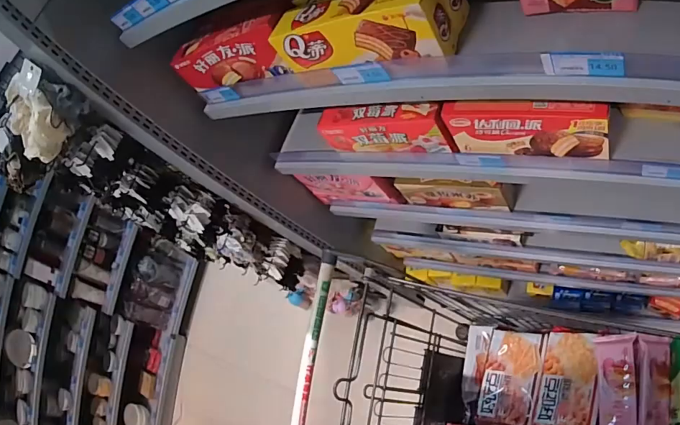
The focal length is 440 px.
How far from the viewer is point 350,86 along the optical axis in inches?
23.71

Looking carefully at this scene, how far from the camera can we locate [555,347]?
0.832 metres

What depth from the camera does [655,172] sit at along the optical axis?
0.520 metres

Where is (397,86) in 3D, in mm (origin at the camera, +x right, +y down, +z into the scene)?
(70, -166, 566)

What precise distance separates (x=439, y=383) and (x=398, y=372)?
0.444 ft

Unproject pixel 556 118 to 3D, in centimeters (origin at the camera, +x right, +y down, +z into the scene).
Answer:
(29.0, -13.3, 54.5)

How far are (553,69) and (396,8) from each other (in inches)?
7.51

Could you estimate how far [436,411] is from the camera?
0.932 m

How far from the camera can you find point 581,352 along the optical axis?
78.3cm

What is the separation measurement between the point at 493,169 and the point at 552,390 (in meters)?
0.480

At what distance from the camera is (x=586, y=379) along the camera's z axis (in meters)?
0.741

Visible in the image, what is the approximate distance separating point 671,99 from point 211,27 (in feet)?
2.250

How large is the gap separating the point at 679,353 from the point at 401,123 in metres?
0.692

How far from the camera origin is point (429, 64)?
520 mm

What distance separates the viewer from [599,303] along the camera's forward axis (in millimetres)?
1183

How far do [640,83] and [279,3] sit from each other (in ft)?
1.645

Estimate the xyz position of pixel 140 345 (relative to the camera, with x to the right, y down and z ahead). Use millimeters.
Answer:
(-1242, 741, 2377)

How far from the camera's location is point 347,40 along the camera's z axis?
0.531 meters
